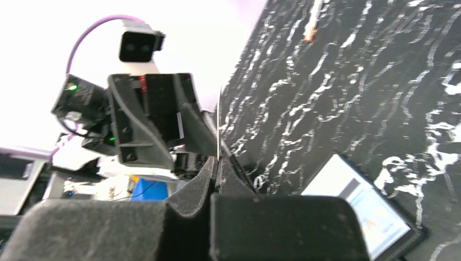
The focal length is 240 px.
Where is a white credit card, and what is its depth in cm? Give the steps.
Location: (336, 181)
Endpoints: (318, 172), (394, 242)
Apparent size = √((394 - 318)² + (242 - 172)²) = 103 px
Actual size ≈ 13.7 cm
Distance from the camera = focal length × actual size / apparent size = 240 × 13.7 / 103 = 31.9 cm
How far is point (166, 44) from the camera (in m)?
0.72
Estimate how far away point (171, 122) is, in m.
0.29
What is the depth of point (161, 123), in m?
0.28
